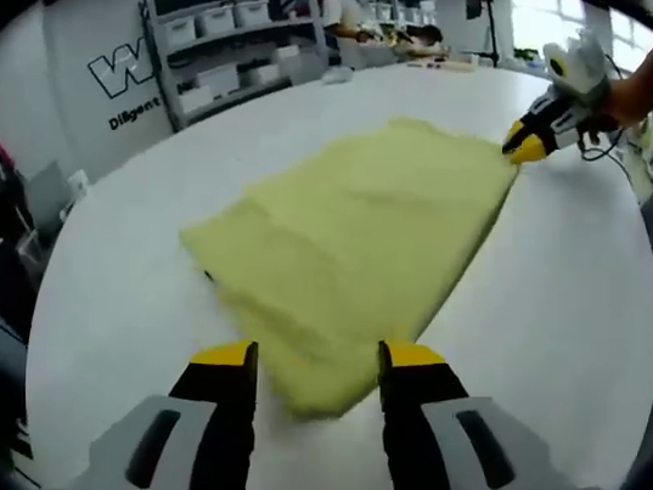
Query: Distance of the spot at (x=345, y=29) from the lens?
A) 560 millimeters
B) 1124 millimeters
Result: B
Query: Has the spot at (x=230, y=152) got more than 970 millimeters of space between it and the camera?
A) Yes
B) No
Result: B
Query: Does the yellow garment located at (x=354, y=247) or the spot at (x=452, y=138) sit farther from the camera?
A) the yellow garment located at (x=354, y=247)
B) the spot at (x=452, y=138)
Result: B
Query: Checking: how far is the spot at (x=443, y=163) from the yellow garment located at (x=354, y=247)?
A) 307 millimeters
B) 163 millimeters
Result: B
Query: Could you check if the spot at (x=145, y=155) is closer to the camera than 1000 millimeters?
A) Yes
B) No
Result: A
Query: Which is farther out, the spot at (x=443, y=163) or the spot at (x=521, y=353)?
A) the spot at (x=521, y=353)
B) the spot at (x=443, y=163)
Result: B
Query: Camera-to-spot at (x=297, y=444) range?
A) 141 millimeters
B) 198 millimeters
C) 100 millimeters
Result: C
